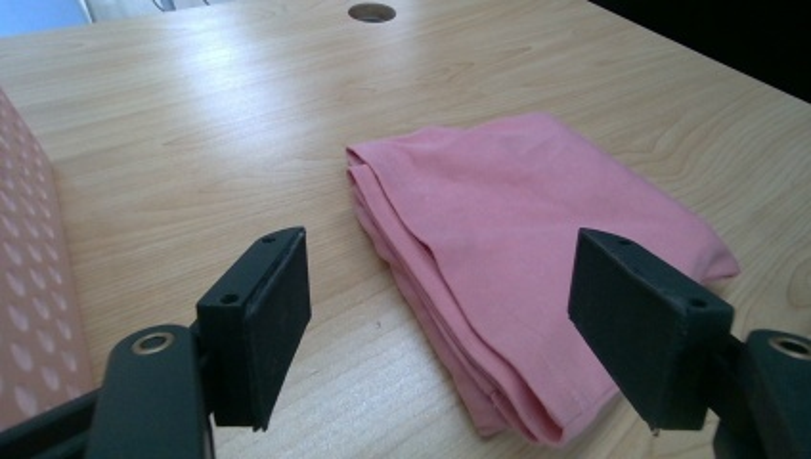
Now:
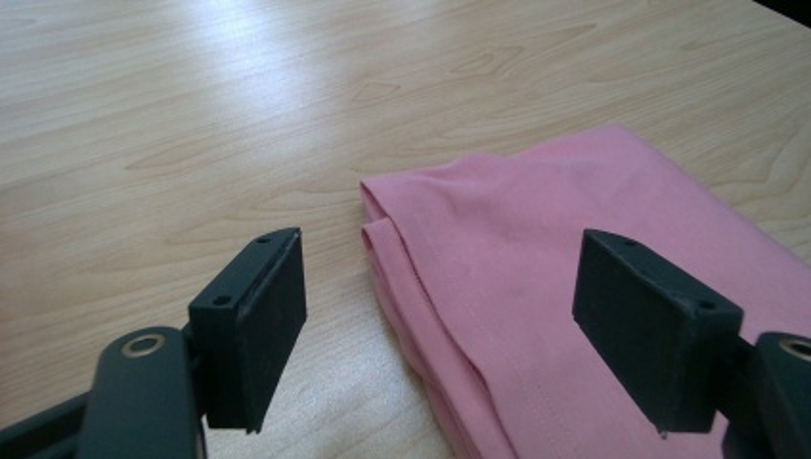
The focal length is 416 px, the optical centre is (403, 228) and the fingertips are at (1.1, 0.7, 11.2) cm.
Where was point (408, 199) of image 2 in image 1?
[383, 155]
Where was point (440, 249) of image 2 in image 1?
[411, 192]
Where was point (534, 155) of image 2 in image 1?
[477, 131]
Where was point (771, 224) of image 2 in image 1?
[653, 178]
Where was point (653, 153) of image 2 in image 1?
[569, 132]
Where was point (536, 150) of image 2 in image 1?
[479, 128]
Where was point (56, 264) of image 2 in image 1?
[117, 206]
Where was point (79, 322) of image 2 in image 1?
[138, 241]
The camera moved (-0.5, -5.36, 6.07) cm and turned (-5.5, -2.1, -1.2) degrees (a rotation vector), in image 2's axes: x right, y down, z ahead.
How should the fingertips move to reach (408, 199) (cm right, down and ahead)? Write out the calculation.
Same point in image 1: (383, 155)
Lens distortion: small
Without the rotation = (383, 155) rotated by (5.5, 2.1, 1.2) degrees = (400, 113)
Disparity in y = 113 - 199 = -86 px
Pixels from centre = 113 - 228 = -115 px
Depth = (focal length * move down - pixels from centre * move ahead) / disparity = (416 * (-5.36) - (-115) * 6.07) / (-86) = (-2229.76 - (-698.05)) / (-86) = -1531.71 / (-86) = 17.8 cm
Right of the camera = (x - centre x) * depth / focal length = (408 - 403) * 17.8 / 416 = 0.2 cm
Down from the camera = (y - centre y) * depth / focal length = (199 - 228) * 17.8 / 416 = -1.2 cm
From the fingertips = (right, down, depth) - fingertips = (0.2, -1.2, 17.8) - (1.1, 0.7, 11.2) = (-0.9, -1.9, 6.6) cm
Between the fingers? no
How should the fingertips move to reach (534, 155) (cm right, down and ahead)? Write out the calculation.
Same point in image 1: (477, 131)
Lens distortion: small
Without the rotation = (477, 131) rotated by (5.5, 2.1, 1.2) degrees = (498, 89)
Disparity in y = 89 - 155 = -66 px
Pixels from centre = 89 - 228 = -139 px
Depth = (focal length * move down - pixels from centre * move ahead) / disparity = (416 * (-5.36) - (-139) * 6.07) / (-66) = (-2229.76 - (-843.73)) / (-66) = -1386.03 / (-66) = 21.0 cm
Right of the camera = (x - centre x) * depth / focal length = (534 - 403) * 21.0 / 416 = 6.6 cm
Down from the camera = (y - centre y) * depth / focal length = (155 - 228) * 21.0 / 416 = -3.7 cm
From the fingertips = (right, down, depth) - fingertips = (6.6, -3.7, 21.0) - (1.1, 0.7, 11.2) = (5.5, -4.4, 9.8) cm
Between the fingers? no
